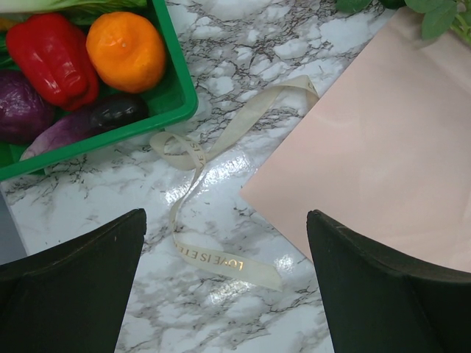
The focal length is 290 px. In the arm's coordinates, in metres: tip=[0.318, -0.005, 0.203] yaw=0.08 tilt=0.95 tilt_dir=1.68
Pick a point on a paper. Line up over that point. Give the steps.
Paper: pixel (377, 158)
Where the gripper would land: (238, 207)
Offset right in the picture ≈ 0.161 m
Offset up in the picture ≈ 0.056 m
Picture right, in the arm's axes = (cos(yaw), sin(yaw)) = (cos(0.08), sin(0.08)) = (0.997, 0.080)
Picture up, in the arm's axes = (-sin(yaw), cos(yaw)) = (-0.080, 0.997)
Move = offset right · picture right + offset up · picture up = 0.161 · (0.997, 0.080) + 0.056 · (-0.080, 0.997) = (0.156, 0.069) m
New position = tip + move = (0.318, -0.005) + (0.156, 0.069) = (0.474, 0.064) m
Length of the move = √(0.156² + 0.069²) = 0.171 m
Already lined up (within 0.02 m)? 0.171 ≥ 0.02, so no
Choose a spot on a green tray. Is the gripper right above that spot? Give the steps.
Green tray: pixel (172, 102)
Where the gripper would land: (238, 207)
Offset right in the picture ≈ -0.076 m
Offset up in the picture ≈ 0.123 m
Picture right, in the arm's axes = (cos(yaw), sin(yaw)) = (cos(0.08), sin(0.08)) = (0.997, 0.080)
Picture up, in the arm's axes = (-sin(yaw), cos(yaw)) = (-0.080, 0.997)
Move = offset right · picture right + offset up · picture up = -0.076 · (0.997, 0.080) + 0.123 · (-0.080, 0.997) = (-0.086, 0.117) m
New position = tip + move = (0.318, -0.005) + (-0.086, 0.117) = (0.232, 0.112) m
Length of the move = √((-0.086)² + 0.117²) = 0.145 m
Lined up (within 0.02 m)? 0.145 ≥ 0.02, so no
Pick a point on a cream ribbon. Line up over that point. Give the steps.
Cream ribbon: pixel (219, 262)
Where the gripper would land: (238, 207)
Offset right in the picture ≈ -0.021 m
Offset up in the picture ≈ -0.064 m
Picture right, in the arm's axes = (cos(yaw), sin(yaw)) = (cos(0.08), sin(0.08)) = (0.997, 0.080)
Picture up, in the arm's axes = (-sin(yaw), cos(yaw)) = (-0.080, 0.997)
Move = offset right · picture right + offset up · picture up = -0.021 · (0.997, 0.080) + (-0.064) · (-0.080, 0.997) = (-0.016, -0.065) m
New position = tip + move = (0.318, -0.005) + (-0.016, -0.065) = (0.302, -0.070) m
Length of the move = √((-0.016)² + (-0.065)²) = 0.067 m
Already lined up (within 0.02 m)? 0.067 ≥ 0.02, so no
